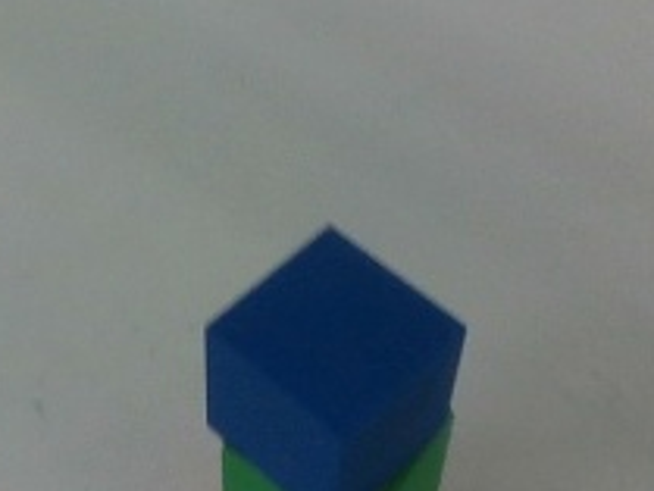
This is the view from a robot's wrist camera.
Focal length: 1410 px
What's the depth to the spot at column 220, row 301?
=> 55.3 centimeters
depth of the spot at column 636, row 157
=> 60.9 centimeters
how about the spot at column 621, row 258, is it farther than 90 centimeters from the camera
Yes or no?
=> no
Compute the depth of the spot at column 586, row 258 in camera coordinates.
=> 57.7 centimeters
